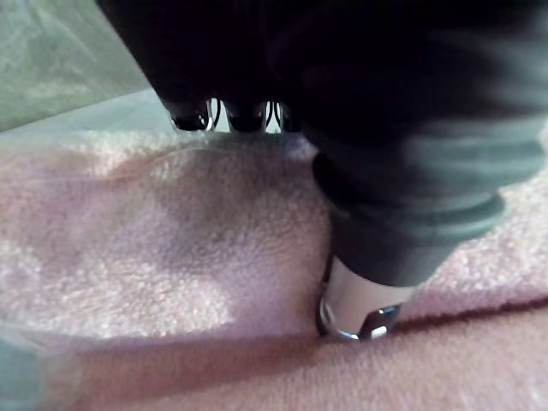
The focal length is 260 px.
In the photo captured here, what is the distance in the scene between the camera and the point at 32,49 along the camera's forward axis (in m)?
0.12

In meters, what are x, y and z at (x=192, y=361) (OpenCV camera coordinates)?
(-0.037, 0.061, 0.110)

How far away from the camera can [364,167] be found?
7.5 centimetres

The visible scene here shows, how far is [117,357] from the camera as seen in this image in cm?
11.4

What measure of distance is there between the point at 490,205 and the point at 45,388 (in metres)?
0.20

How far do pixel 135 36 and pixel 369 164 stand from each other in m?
0.07

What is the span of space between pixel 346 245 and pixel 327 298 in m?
0.03

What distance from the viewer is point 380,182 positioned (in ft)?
0.25

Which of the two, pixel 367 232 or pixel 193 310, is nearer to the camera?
pixel 367 232

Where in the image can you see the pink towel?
(172, 248)

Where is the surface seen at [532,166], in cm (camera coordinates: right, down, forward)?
(5.9, -1.1, 6.1)

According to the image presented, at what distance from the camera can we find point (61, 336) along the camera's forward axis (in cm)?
12.6

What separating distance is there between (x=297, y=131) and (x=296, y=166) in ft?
0.06

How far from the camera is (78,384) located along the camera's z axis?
0.396 feet

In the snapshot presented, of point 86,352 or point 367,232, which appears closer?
point 367,232

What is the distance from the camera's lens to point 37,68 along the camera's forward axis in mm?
131

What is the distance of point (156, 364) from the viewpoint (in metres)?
0.11

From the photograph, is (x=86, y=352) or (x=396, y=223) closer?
(x=396, y=223)
